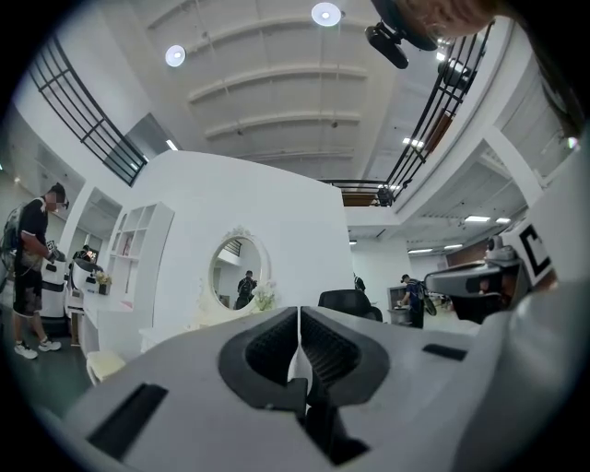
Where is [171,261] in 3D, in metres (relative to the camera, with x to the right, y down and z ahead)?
(-1.270, 0.259, 1.104)

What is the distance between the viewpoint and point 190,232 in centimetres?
121.3

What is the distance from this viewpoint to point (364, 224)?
8.908 ft

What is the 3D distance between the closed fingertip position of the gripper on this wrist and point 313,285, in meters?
0.915

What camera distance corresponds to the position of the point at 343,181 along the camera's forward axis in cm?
323.9

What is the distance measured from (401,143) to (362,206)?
3.328 meters

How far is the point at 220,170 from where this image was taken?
1538mm

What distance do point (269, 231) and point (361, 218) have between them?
91.19 inches

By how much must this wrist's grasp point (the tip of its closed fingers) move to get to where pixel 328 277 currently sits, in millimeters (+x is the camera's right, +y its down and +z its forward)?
(227, 250, 870)

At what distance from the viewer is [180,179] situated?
1.586 m

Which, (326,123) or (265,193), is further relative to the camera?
(326,123)

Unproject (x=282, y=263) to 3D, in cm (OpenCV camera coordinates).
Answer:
(-10.8, 21.0, 104.1)

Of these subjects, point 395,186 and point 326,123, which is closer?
point 395,186

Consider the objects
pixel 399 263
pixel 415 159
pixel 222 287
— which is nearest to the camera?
pixel 222 287

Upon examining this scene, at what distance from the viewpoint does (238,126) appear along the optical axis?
12.412 ft

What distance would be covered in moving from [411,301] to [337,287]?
2931mm

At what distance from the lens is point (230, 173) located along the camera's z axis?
1485 millimetres

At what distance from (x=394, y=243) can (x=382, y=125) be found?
3.426 metres

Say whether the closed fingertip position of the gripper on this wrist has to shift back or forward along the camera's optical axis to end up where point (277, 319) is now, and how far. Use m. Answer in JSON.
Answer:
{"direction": "back", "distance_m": 0.028}

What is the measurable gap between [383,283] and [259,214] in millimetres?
3731

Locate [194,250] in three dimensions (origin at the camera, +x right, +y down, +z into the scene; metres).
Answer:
(-0.972, 0.137, 1.133)

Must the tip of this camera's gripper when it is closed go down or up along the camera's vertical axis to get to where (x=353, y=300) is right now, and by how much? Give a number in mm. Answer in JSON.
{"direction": "down", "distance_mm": 354}

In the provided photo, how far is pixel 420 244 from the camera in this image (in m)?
3.815

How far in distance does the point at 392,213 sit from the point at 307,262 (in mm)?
2790

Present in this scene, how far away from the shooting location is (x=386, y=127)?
9.310 ft

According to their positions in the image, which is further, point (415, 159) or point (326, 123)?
point (326, 123)

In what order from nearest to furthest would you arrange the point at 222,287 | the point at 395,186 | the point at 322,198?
the point at 222,287 → the point at 322,198 → the point at 395,186
